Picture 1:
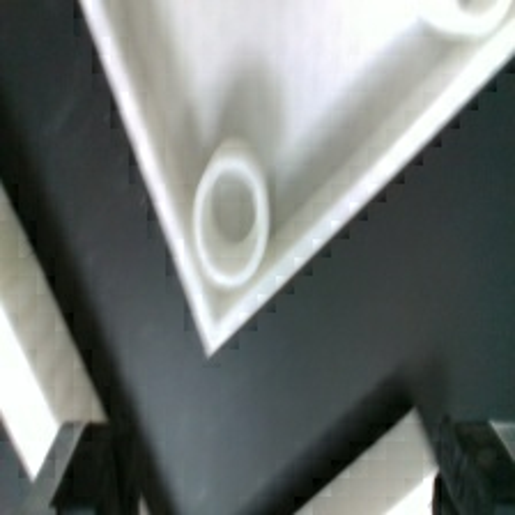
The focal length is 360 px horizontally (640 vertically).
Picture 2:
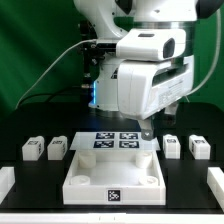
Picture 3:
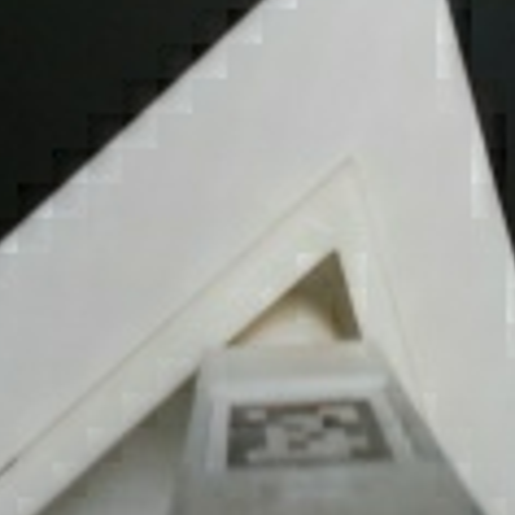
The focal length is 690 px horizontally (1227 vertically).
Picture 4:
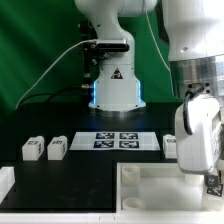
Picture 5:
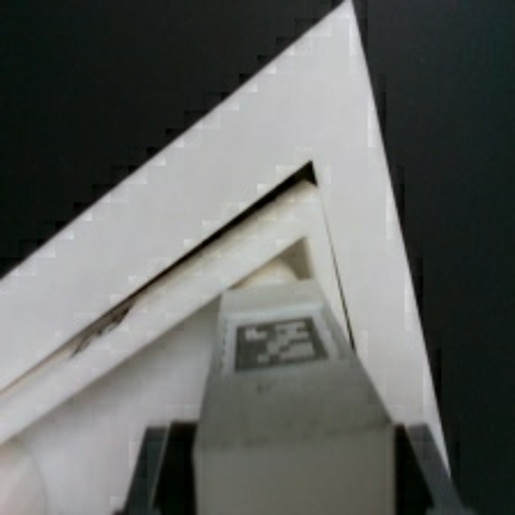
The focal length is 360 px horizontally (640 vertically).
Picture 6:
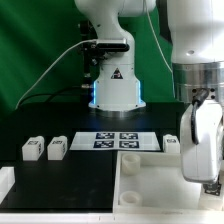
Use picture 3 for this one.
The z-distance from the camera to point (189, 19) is 146mm.
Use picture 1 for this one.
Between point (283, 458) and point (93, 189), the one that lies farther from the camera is point (283, 458).
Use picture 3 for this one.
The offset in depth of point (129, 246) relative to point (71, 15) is -26mm.
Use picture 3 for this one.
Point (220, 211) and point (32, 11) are 55mm apart.
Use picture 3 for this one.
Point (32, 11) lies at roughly 148mm from the camera.
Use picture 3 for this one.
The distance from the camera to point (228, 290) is 121mm.
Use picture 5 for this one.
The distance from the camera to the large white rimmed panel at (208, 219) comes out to 113mm.
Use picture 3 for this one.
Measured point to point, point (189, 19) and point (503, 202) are 70mm apart.
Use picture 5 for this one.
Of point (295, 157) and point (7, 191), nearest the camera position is point (295, 157).
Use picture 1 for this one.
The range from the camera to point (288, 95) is 173mm.
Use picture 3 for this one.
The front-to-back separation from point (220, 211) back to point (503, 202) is 27mm.
